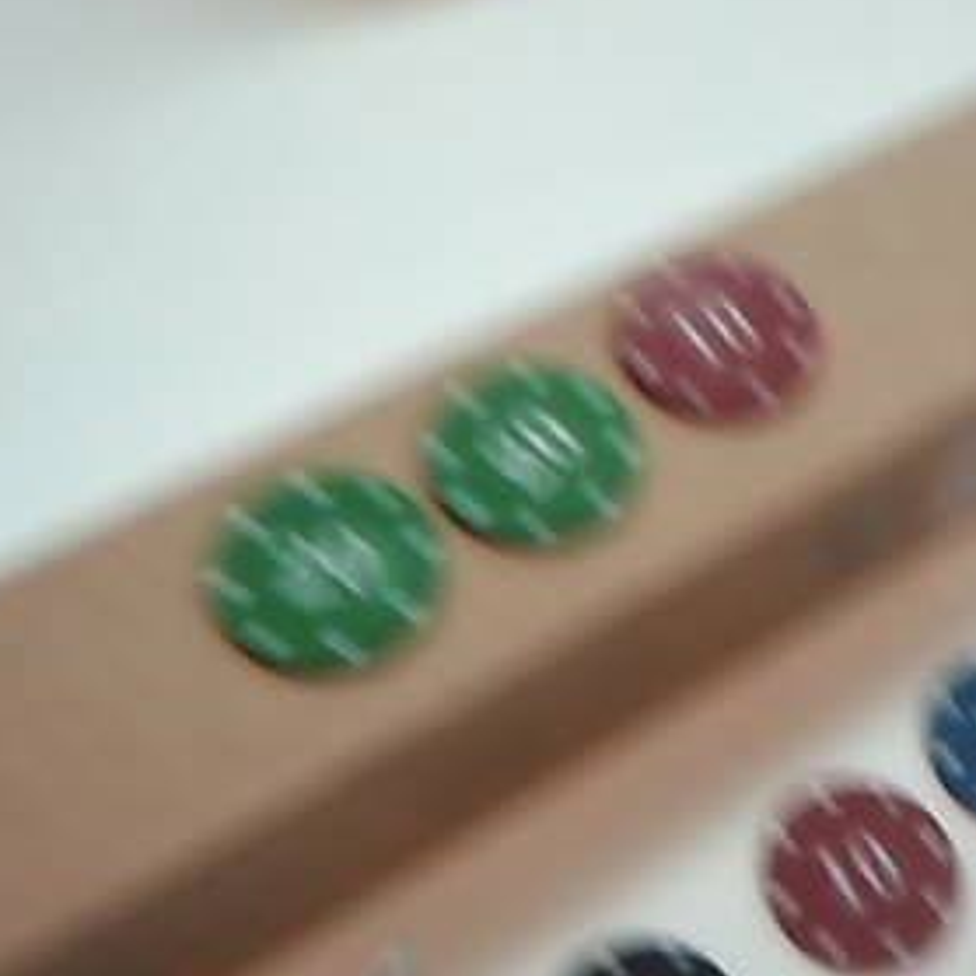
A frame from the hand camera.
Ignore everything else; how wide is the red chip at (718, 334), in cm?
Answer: 3.8
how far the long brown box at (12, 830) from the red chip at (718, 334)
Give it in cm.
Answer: 14.8
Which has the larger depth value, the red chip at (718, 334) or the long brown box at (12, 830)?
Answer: red chip
